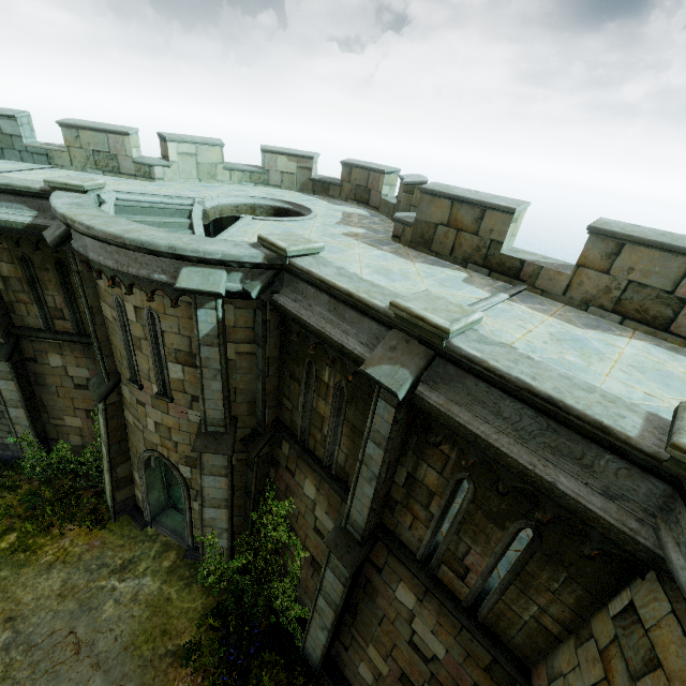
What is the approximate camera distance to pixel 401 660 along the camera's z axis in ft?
24.1

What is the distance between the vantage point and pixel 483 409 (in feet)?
14.6

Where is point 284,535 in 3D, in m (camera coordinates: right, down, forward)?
(-1.66, 5.46, 9.74)

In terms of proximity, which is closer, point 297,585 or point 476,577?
point 476,577

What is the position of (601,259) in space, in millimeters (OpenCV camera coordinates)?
(4590, -1473, 6082)

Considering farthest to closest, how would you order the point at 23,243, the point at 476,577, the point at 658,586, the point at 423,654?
the point at 23,243 → the point at 423,654 → the point at 476,577 → the point at 658,586

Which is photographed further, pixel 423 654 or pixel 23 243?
pixel 23 243

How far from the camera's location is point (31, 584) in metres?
10.1

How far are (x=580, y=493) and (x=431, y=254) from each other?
240 inches

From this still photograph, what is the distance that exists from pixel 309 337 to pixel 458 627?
5.89 meters

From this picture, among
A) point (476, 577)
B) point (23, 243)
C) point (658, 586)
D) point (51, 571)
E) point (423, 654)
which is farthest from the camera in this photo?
point (51, 571)

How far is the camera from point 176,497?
42.9ft

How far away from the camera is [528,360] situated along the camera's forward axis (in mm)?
4242

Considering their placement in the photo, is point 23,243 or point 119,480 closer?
point 23,243

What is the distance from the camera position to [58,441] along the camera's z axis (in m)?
12.5

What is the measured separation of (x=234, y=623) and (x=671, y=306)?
1232 centimetres

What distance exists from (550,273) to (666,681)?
5816 mm

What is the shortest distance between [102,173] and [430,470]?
46.4 ft

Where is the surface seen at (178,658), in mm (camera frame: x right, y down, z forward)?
(-4396, 8434, 9164)

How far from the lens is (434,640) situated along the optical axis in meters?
6.53

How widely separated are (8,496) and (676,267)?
19641 mm

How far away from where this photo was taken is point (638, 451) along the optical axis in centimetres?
324

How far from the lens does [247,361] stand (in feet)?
26.6
